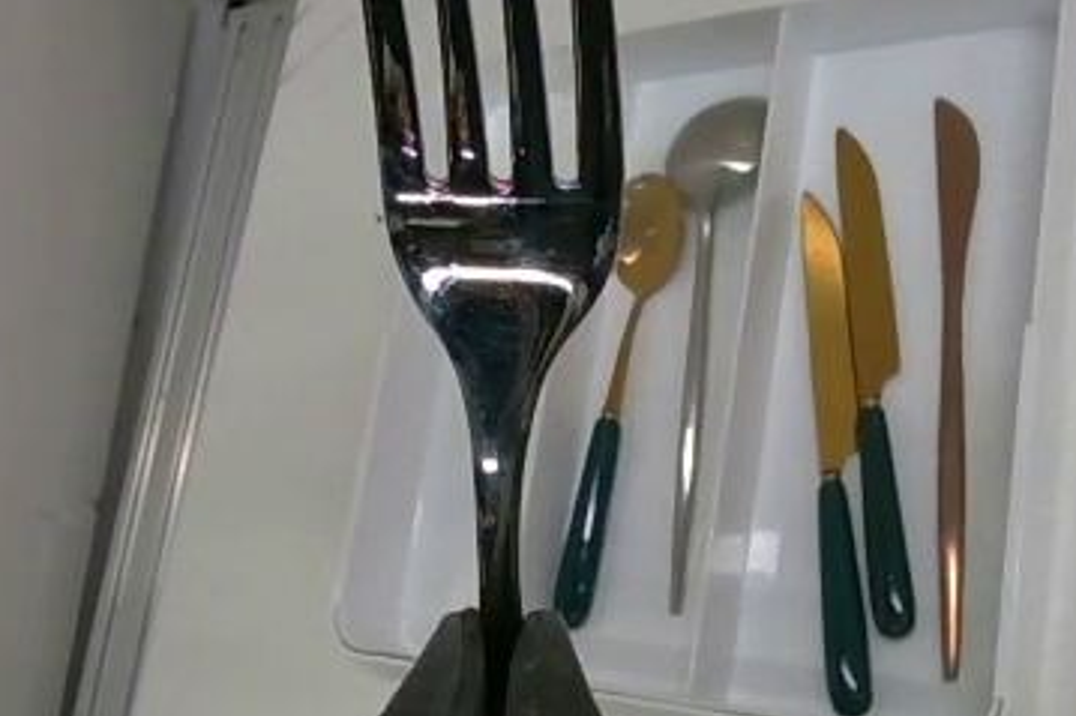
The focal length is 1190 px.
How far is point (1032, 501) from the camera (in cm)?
39.0
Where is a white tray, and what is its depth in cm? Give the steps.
Location: (861, 64)
Edge pixels: (639, 332), (1033, 362)
Apparent span = √((1033 - 639)² + (362 - 332)²) = 395 px
Physical span ≈ 15.2 cm
Depth = focal length × physical span / apparent span = 1190 × 15.2 / 395 = 45.8 cm
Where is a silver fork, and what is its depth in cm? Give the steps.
Location: (502, 259)
Edge pixels: (394, 245), (618, 218)
Apparent span = √((618 - 394)² + (245 - 218)²) = 226 px
Physical span ≈ 2.5 cm
Depth = focal length × physical span / apparent span = 1190 × 2.5 / 226 = 13.2 cm
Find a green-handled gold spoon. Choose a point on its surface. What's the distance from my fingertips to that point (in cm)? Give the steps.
Where the fingertips would meet: pixel (509, 638), depth ≈ 14.9 cm
Green-handled gold spoon: pixel (654, 208), depth ≈ 47.6 cm
Ahead = object depth - fingertip depth = 47.6 - 14.9 = 32.7 cm
Right of the fingertips ≈ 4.7 cm
Down from the fingertips ≈ -13.0 cm
Distance = √(ahead² + right² + down²) = √(32.7² + 4.7² + (-13.0)²) = 35.5 cm
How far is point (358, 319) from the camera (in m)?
0.58
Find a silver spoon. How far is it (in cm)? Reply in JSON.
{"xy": [714, 148], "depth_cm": 47.3}
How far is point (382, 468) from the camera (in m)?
0.51
